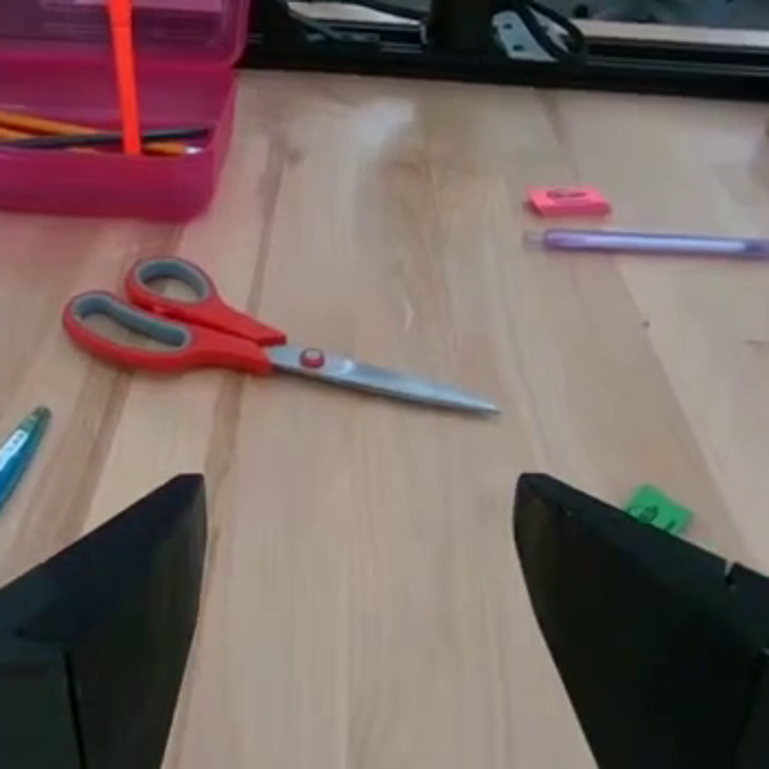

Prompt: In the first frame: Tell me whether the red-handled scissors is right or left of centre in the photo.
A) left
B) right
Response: A

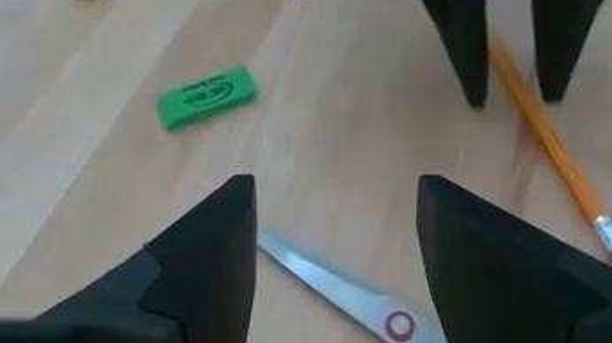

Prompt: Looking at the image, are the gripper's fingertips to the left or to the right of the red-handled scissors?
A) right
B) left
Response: B

